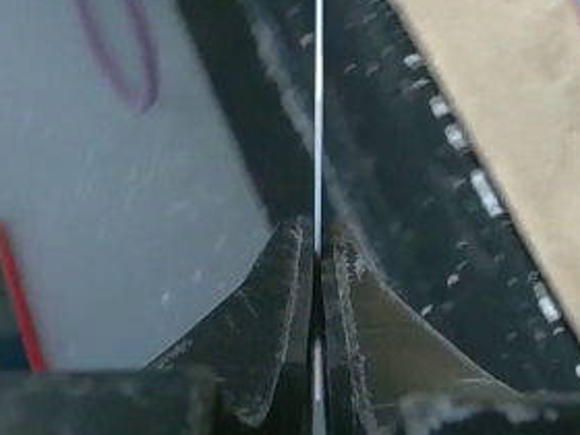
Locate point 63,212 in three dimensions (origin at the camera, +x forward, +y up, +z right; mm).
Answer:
(523, 4, -143)

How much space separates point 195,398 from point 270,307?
0.202 feet

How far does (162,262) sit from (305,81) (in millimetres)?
148

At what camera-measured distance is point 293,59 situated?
0.350 m

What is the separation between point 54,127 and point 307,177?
0.230 meters

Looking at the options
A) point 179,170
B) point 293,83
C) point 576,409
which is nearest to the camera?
point 576,409

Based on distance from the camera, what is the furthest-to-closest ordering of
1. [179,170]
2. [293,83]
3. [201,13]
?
[179,170]
[201,13]
[293,83]

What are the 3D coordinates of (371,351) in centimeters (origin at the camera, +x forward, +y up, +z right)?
(8.5, -1.4, 0.8)

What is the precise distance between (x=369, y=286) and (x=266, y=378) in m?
0.033

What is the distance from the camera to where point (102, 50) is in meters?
0.463

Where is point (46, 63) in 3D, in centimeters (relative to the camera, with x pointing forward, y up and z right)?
(51.5, 9.8, -15.4)

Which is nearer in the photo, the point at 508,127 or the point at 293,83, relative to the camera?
the point at 508,127

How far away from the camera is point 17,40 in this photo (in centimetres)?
54.1

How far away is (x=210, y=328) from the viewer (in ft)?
0.310

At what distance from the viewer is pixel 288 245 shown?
0.126 metres

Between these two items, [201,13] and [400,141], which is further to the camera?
[201,13]

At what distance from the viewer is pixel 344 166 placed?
337 millimetres

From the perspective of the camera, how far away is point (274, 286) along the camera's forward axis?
10.7 centimetres

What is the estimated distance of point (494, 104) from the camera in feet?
0.931

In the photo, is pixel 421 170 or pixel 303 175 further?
pixel 303 175

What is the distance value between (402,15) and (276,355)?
24.5cm

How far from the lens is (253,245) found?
38.5cm

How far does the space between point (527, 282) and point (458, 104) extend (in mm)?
68
